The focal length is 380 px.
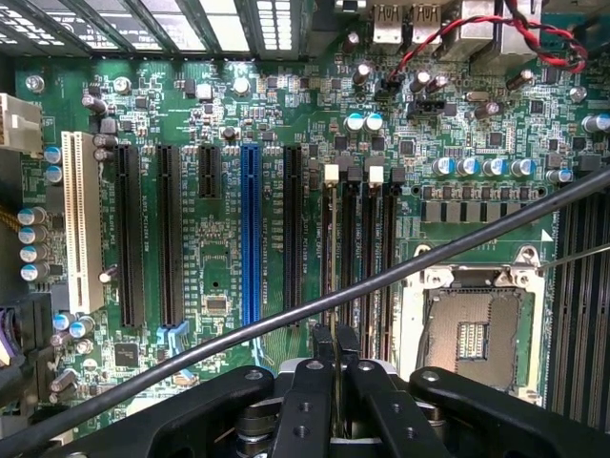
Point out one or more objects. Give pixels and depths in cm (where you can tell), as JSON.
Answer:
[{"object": "green motherboard", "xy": [220, 277], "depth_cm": 19.3}, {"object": "empty processor socket", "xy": [471, 334], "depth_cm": 19.8}, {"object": "black cable", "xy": [399, 272]}, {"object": "ram", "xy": [335, 337]}]

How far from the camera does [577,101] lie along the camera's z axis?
0.190 m

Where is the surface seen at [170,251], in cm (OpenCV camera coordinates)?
(-6.7, 0.9, 18.7)

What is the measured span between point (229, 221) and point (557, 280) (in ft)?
0.578

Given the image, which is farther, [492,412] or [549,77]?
[549,77]

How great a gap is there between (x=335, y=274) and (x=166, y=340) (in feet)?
0.293

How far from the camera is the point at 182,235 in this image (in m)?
0.191

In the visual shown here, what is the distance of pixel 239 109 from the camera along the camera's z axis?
0.186m

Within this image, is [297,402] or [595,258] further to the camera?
[595,258]

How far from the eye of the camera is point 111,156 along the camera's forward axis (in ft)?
0.591

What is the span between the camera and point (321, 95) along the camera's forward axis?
0.187 meters

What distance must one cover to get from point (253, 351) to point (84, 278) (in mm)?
88

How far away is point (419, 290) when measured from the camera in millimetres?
195

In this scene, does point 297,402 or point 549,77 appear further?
point 549,77

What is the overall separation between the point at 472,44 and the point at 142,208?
17.4cm

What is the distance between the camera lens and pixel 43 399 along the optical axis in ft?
0.616

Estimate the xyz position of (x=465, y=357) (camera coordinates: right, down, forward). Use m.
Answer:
(0.086, 0.066, 0.199)

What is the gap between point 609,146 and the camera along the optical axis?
0.631 ft
